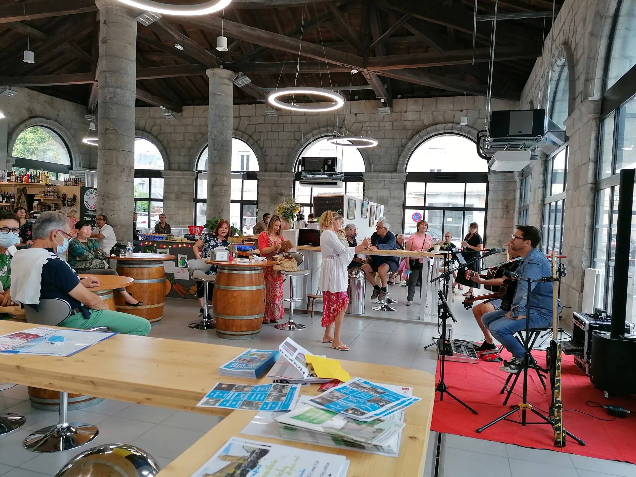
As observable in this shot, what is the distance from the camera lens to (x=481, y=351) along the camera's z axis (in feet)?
16.1

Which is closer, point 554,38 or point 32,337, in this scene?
point 32,337

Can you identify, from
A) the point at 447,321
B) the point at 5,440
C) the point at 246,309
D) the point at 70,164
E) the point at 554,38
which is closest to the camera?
the point at 5,440

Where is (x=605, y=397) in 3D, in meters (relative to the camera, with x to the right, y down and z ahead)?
(2.44, 1.35, 3.73)

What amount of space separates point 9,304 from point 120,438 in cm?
167

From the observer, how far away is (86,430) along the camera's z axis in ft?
9.41

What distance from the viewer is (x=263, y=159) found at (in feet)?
52.0

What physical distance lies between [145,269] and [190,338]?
112 cm

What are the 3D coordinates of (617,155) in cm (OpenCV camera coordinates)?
(370, -103, 544)

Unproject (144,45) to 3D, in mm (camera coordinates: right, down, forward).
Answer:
(-5379, -5981, 13672)

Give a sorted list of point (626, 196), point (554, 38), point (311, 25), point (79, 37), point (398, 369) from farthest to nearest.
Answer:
point (79, 37) → point (311, 25) → point (554, 38) → point (626, 196) → point (398, 369)

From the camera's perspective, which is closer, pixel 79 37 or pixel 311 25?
pixel 311 25

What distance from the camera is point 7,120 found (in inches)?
557

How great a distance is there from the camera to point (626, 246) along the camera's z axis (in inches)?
135

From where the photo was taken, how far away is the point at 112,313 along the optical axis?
3193mm

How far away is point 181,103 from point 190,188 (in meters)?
3.35

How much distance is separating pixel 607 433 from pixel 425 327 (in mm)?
3203

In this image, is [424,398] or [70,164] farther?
[70,164]

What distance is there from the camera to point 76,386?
168 centimetres

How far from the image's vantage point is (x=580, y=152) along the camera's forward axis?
6207mm

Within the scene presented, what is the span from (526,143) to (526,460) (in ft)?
19.4

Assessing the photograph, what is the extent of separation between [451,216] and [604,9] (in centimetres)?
933

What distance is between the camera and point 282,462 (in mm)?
1100
